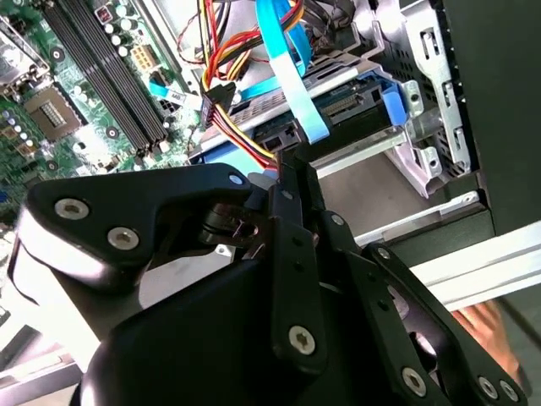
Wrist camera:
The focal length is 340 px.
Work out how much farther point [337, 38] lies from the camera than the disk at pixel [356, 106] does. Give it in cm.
8.6 centimetres
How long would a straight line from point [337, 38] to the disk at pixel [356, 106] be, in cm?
11.5 centimetres
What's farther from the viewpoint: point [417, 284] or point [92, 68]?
Point [92, 68]
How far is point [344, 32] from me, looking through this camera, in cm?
24.6 centimetres
